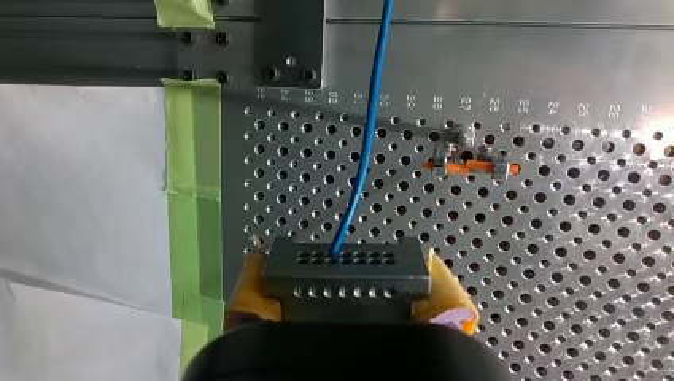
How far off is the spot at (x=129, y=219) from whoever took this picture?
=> It's roughly 0.437 m from the lens.
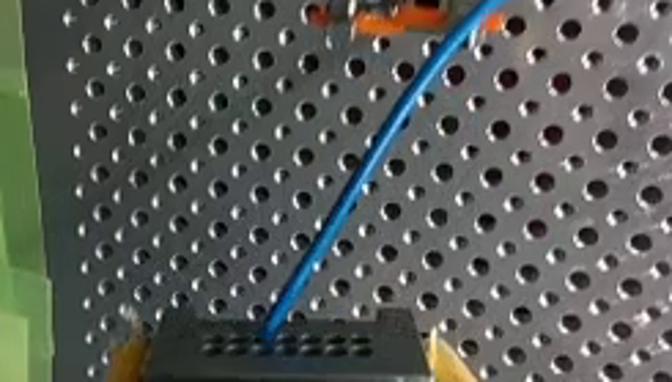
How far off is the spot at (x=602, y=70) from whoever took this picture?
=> It's roughly 0.326 m from the lens.
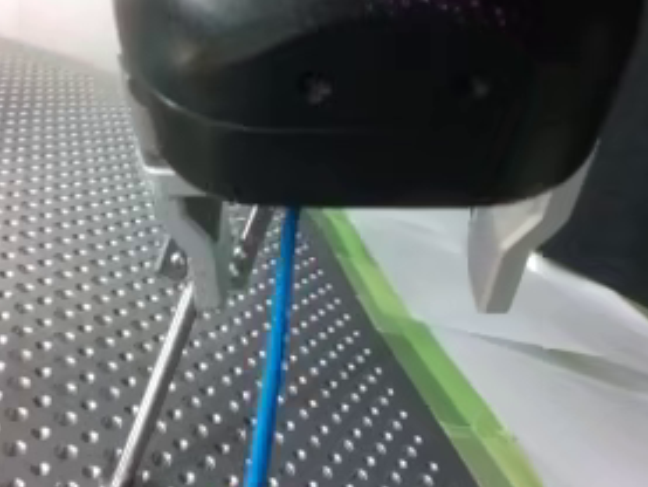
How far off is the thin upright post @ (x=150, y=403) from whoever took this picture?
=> It's roughly 0.259 m from the lens.
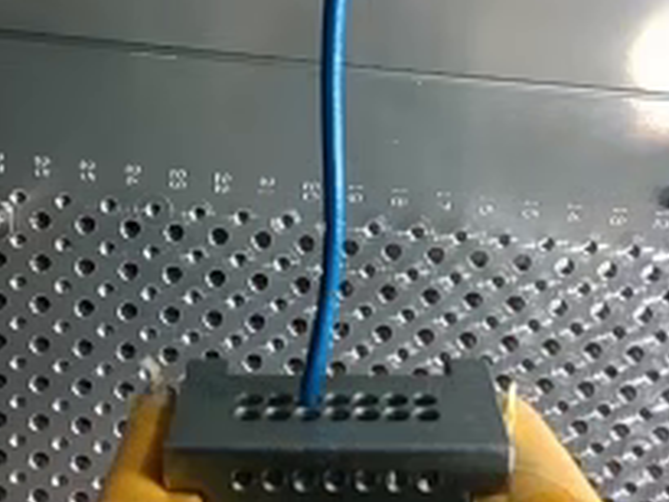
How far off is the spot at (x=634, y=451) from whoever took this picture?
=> It's roughly 0.481 m from the lens.
